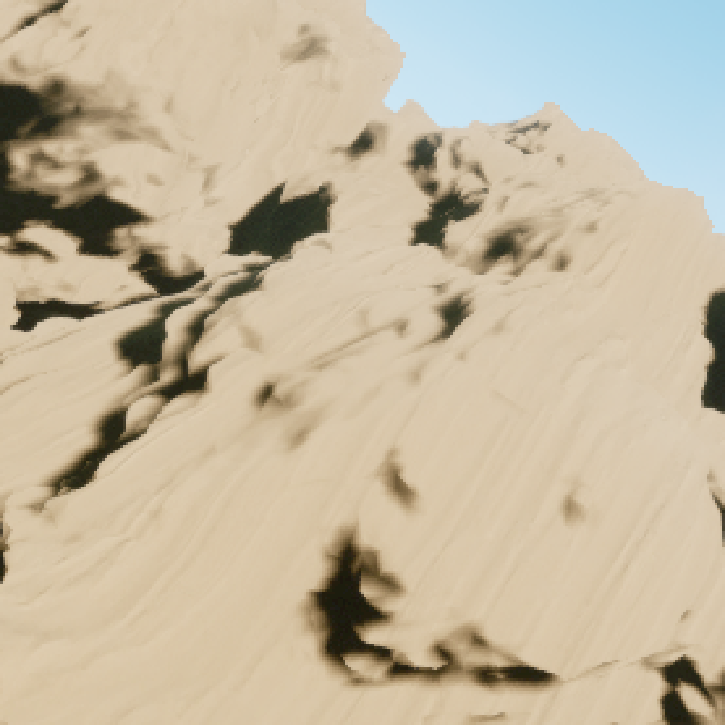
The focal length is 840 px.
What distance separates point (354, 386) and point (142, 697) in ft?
37.2

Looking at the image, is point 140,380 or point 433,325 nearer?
point 433,325

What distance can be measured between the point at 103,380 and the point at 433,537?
50.9ft

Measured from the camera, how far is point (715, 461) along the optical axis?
32806 millimetres

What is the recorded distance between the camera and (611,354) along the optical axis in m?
33.4

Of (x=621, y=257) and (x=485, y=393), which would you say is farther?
(x=621, y=257)

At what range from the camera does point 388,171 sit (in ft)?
168

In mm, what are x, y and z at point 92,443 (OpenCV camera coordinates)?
(-9725, 2771, 31870)

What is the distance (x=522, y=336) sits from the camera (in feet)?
101

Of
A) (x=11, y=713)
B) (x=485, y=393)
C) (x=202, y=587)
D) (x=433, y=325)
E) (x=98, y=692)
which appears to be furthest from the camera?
(x=433, y=325)

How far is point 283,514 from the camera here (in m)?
27.8

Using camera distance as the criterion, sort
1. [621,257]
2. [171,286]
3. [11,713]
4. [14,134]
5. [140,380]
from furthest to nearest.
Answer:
[171,286] → [14,134] → [621,257] → [140,380] → [11,713]

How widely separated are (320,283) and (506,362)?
9778 millimetres

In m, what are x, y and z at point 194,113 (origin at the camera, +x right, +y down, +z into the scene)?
(-8.40, -12.81, 42.17)

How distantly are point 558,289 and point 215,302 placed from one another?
1485cm

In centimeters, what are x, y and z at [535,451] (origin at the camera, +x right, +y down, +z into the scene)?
(596, 289, 2857)

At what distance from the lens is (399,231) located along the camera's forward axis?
145 feet

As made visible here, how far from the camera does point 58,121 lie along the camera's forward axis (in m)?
40.0

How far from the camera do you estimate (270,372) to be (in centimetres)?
3195

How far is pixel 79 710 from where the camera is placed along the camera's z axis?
23629 mm

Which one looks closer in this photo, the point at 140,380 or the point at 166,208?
the point at 140,380

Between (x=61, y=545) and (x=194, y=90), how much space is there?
24216mm

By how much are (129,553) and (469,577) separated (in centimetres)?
1030
